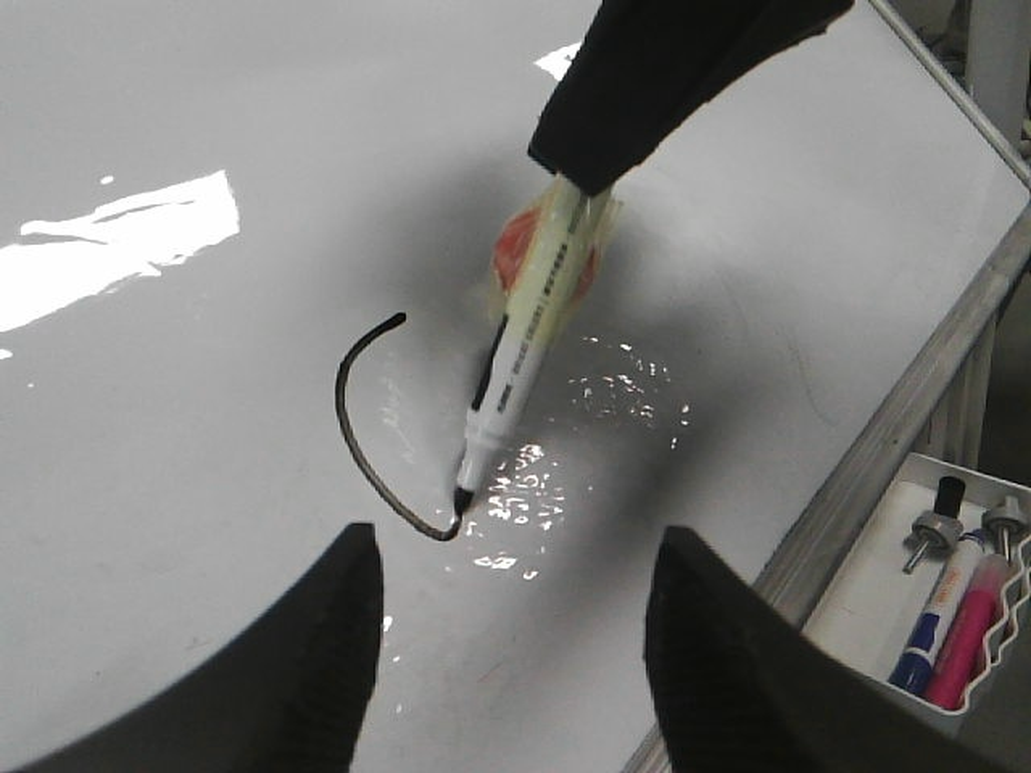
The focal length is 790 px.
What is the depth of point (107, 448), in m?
0.189
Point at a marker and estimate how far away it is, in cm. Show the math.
Pixel: (571, 213)
Endpoints: (462, 513), (579, 189)
Apparent size = √((579 - 462)² + (513 - 189)²) = 344 px
Actual size ≈ 9.8 cm
Distance from the camera = focal length × actual size / apparent size = 790 × 9.8 / 344 = 22.5 cm
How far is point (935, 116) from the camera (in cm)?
53.1
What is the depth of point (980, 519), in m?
0.519
